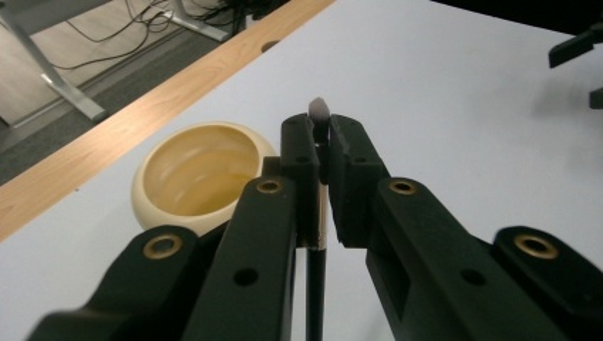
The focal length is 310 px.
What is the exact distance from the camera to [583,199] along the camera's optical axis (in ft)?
0.965

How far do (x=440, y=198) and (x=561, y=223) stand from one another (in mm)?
106

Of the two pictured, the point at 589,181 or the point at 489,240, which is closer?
the point at 489,240

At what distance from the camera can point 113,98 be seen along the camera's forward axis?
147.6 centimetres

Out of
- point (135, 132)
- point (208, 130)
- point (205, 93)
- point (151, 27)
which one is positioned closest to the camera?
point (208, 130)

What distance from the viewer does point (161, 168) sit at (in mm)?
230

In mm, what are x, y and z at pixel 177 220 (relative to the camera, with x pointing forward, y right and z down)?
(183, -74, 30)

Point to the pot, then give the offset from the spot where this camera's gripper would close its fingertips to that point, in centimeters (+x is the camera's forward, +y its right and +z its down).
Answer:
[195,174], offset (15.2, -9.4, 0.7)

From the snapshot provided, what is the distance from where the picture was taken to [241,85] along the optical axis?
42.1 cm

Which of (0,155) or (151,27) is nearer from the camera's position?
(0,155)

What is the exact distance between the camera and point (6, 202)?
33.9cm

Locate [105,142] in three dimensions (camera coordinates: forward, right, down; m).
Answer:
(0.391, -0.249, -0.036)

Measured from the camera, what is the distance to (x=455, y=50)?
17.87 inches

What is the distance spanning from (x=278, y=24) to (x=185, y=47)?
1.402 m

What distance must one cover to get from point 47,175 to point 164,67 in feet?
4.757

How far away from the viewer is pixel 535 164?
0.322 m

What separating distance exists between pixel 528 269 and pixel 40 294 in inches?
13.26

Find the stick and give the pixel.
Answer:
(316,283)

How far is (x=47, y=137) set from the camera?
51.95 inches
